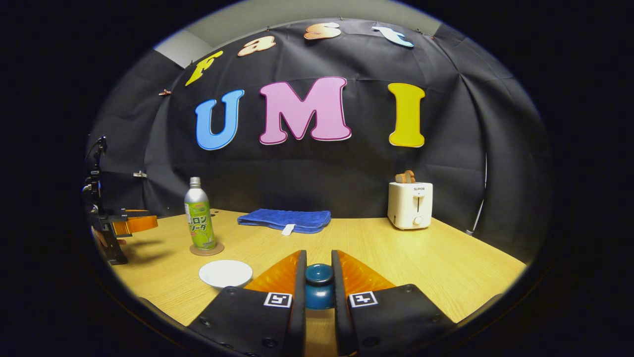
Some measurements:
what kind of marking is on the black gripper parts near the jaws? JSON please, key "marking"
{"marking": "square black-and-white fiducial tags"}

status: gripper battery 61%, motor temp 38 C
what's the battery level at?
Battery at 61%

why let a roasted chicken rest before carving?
Resting lets the juices settle back into the meat so it stays moist when cut.

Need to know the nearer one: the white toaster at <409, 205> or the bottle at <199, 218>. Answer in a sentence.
Of the white toaster at <409, 205> and the bottle at <199, 218>, the shallower in depth is the bottle.

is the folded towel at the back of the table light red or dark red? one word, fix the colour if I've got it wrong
Blue

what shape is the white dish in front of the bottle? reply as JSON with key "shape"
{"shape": "round"}

